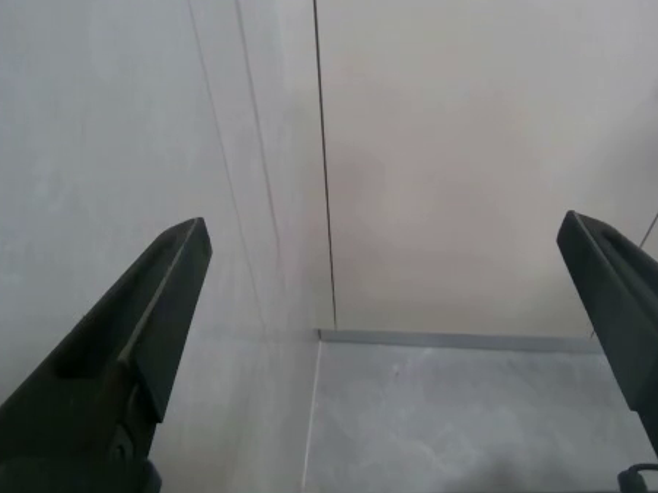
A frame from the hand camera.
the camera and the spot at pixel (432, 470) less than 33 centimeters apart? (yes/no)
No.
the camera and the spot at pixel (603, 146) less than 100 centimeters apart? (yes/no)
Yes.
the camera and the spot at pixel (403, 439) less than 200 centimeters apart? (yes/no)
Yes.
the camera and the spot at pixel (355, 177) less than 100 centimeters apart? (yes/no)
Yes.
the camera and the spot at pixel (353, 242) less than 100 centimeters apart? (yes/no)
Yes.
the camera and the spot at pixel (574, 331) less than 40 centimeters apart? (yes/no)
No.
